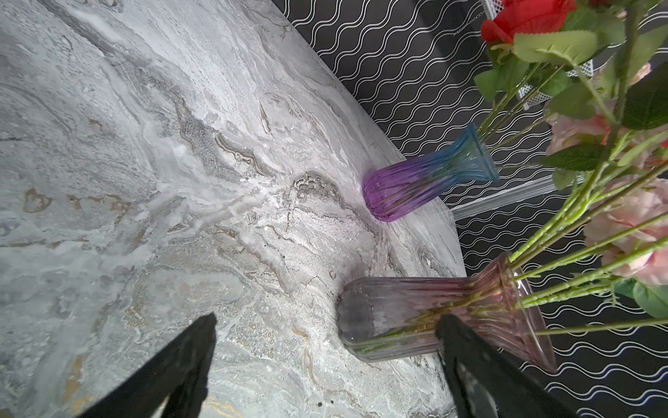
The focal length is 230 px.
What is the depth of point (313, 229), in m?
0.352
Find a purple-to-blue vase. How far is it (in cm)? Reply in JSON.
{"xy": [415, 185], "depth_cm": 43.8}
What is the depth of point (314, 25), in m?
0.561
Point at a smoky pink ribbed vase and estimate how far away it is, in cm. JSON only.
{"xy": [415, 315], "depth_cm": 26.2}
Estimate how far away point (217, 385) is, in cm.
20.1
